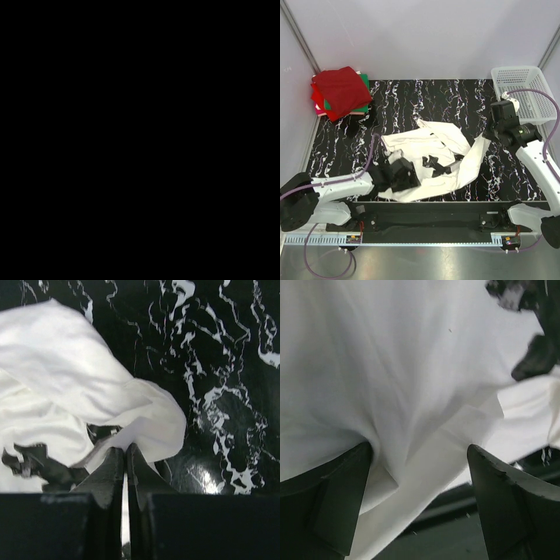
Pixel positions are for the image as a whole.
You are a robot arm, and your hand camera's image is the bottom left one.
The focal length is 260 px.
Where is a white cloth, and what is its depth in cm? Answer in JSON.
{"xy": [46, 366], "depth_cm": 34.0}
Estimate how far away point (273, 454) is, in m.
0.317
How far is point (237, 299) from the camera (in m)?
0.306
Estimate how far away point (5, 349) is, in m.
0.348
